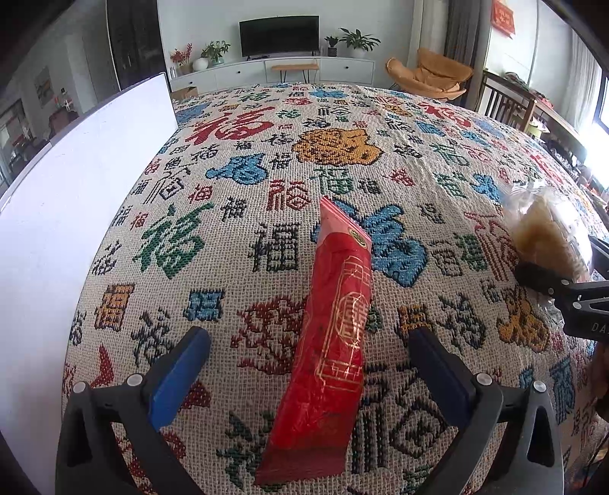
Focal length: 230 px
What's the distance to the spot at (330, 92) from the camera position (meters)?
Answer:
It's roughly 0.361 metres from the lens.
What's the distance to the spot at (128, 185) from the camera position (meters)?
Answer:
It's roughly 0.185 metres from the lens.
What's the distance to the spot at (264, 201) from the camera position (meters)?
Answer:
It's roughly 0.170 metres from the lens.
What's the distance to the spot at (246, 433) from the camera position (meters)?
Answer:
It's roughly 0.083 metres from the lens.
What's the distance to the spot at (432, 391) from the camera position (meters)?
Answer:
It's roughly 0.077 metres from the lens.
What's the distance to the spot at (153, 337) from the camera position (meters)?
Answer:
It's roughly 0.108 metres from the lens.
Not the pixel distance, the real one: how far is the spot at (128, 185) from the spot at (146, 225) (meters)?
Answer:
Around 0.081 metres.
